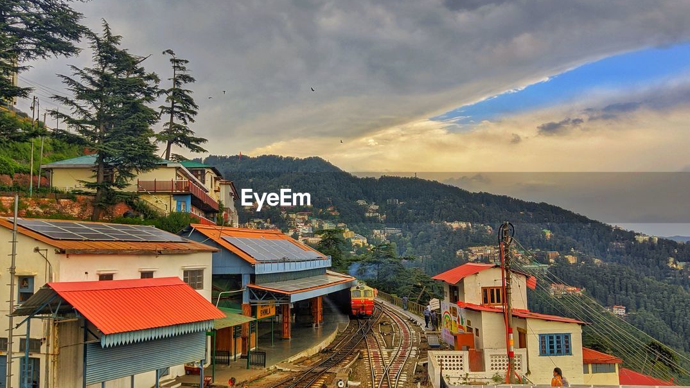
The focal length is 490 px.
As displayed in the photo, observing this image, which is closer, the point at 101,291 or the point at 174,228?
the point at 101,291

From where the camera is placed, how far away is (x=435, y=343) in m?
28.0

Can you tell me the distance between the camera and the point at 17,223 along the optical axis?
53.7ft

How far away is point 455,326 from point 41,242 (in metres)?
20.2

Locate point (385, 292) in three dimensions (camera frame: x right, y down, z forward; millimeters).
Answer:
(5255, 12907, 64319)

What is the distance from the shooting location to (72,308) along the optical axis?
593 inches

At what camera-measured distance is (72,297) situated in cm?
1391

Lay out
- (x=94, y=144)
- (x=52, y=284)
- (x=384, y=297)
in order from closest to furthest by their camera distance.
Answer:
1. (x=52, y=284)
2. (x=94, y=144)
3. (x=384, y=297)

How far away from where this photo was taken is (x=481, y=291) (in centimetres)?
2617

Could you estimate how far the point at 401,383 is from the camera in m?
20.9

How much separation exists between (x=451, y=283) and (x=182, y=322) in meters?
15.4

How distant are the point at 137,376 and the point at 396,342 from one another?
1669cm

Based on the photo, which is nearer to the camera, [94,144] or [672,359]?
[94,144]

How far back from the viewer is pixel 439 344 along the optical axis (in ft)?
91.9

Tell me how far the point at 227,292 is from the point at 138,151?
12.0 meters

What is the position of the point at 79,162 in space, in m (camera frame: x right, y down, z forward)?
(-18.80, -2.20, 35.01)

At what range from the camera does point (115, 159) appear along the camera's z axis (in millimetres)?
31330

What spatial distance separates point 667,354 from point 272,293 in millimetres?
37000

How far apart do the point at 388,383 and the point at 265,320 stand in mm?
15510

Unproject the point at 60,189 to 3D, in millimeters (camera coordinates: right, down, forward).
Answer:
(-18023, -259, 31294)

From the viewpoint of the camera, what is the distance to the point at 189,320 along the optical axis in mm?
15959

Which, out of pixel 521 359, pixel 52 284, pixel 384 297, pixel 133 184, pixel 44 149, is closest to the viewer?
pixel 52 284

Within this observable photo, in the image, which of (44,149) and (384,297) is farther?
(384,297)
